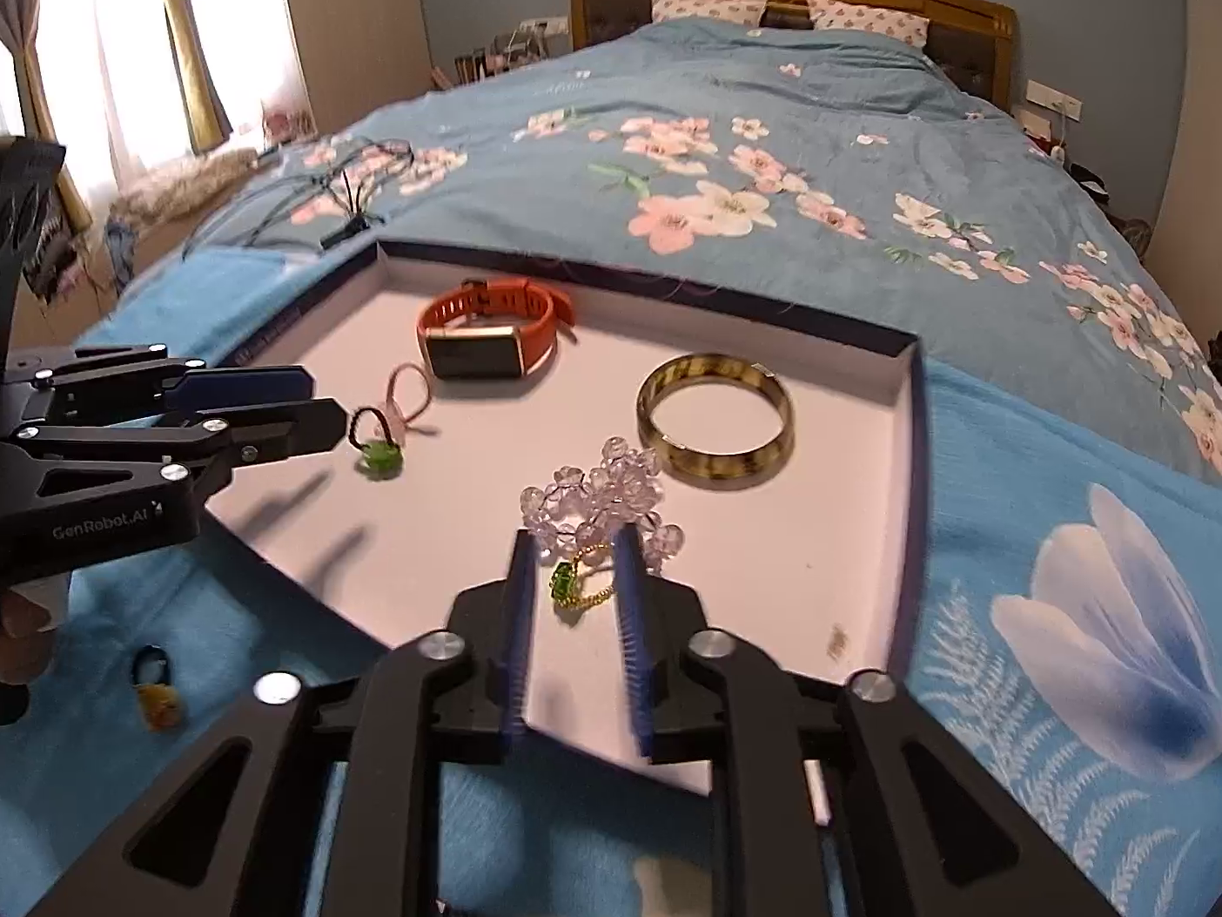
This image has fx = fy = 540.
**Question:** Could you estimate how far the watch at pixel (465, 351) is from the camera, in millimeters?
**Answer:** Roughly 225 millimeters.

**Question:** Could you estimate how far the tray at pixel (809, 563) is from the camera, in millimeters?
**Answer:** Roughly 158 millimeters.

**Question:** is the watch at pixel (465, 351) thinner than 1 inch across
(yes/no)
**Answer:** No.

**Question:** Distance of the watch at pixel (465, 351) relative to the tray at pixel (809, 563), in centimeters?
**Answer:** Roughly 15.9 centimeters.

